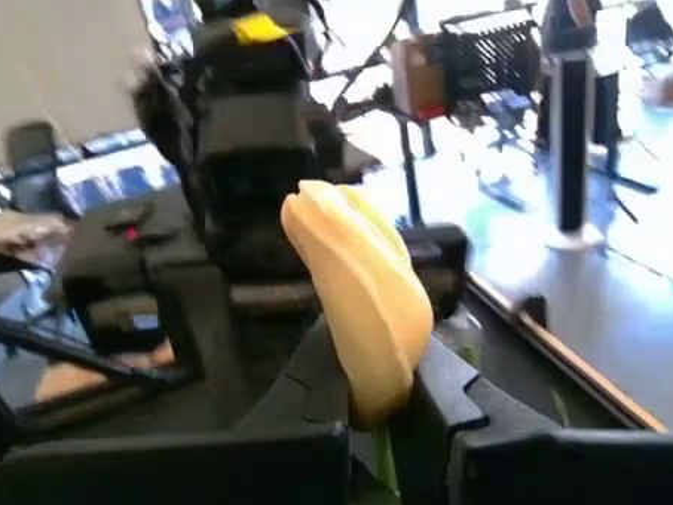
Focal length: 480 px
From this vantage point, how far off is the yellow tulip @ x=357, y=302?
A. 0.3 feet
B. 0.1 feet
A.
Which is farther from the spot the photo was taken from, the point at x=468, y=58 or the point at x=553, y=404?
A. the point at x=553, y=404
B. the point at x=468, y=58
B.
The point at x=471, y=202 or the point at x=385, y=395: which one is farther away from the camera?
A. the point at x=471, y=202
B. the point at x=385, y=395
A.
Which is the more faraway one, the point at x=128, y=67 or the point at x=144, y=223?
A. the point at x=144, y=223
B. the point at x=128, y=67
B.
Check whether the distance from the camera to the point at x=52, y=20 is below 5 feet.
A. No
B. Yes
A.
